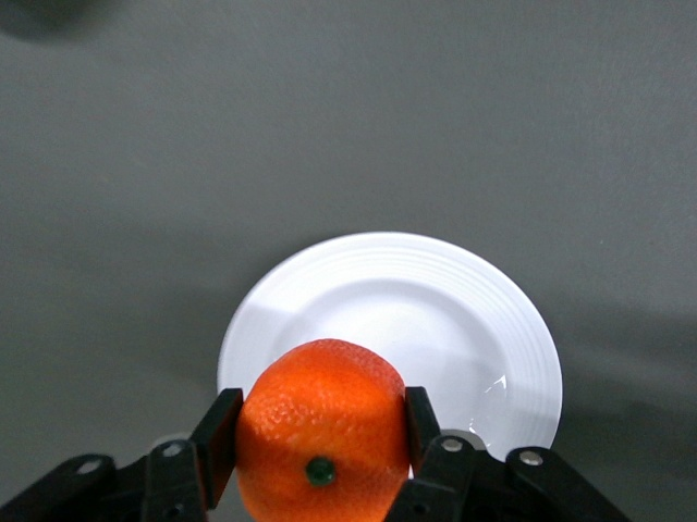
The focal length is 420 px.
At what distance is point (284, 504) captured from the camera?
0.129m

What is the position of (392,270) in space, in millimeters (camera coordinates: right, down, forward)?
(26, 3, 265)

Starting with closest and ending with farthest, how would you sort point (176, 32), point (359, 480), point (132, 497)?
point (132, 497)
point (359, 480)
point (176, 32)

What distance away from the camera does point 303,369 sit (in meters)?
0.144

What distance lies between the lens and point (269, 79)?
269mm

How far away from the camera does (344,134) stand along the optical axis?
0.893 ft

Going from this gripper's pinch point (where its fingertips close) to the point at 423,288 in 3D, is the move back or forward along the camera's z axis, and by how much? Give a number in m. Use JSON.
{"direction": "forward", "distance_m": 0.106}

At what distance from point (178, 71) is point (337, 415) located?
0.248 m

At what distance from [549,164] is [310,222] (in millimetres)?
158

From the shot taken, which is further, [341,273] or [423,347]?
[423,347]

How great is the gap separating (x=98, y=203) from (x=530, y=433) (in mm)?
335

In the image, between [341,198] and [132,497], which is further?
[341,198]

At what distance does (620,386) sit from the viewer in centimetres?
29.3

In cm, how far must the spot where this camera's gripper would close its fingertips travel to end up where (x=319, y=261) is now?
11.9

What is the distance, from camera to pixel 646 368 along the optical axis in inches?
11.35

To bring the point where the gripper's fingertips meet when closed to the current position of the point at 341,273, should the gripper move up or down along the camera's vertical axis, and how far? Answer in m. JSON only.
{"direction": "up", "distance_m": 0.057}

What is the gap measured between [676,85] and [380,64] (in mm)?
176

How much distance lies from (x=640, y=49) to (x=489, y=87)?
3.46 inches

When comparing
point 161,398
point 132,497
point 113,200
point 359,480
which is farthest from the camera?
point 161,398

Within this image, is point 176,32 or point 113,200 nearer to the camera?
point 176,32

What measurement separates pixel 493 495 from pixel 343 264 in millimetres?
177

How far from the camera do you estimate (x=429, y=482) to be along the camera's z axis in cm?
9.3

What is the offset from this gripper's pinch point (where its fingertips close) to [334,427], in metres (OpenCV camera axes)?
(0.005, -0.012, -0.033)

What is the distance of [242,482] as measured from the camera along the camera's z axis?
137 millimetres

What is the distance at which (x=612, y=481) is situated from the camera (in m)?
0.310

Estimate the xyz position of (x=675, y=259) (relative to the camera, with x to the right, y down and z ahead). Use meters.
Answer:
(0.210, -0.004, 0.271)

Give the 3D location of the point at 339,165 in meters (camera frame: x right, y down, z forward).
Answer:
(-0.008, -0.065, 0.277)
